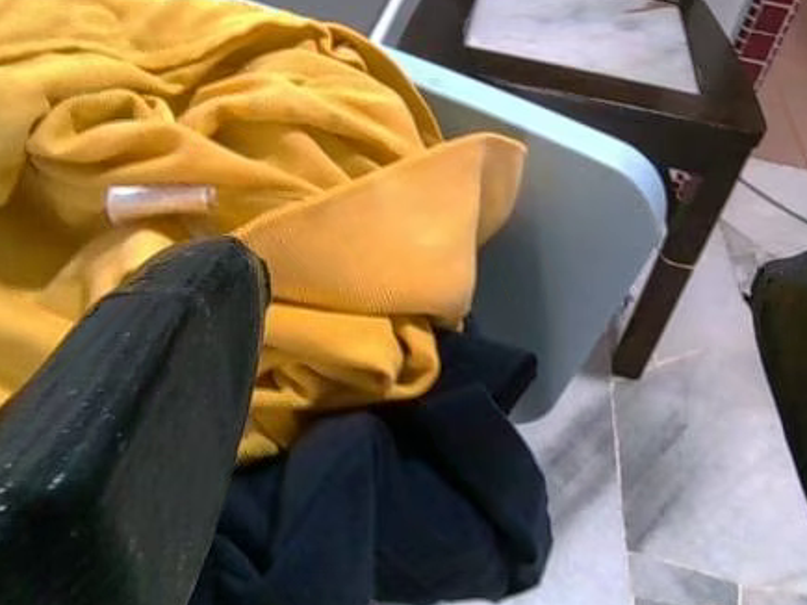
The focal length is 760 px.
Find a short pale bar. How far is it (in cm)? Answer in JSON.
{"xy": [160, 203], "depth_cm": 22.1}
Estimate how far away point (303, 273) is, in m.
0.219
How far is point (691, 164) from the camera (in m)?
0.850
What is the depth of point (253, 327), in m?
0.097
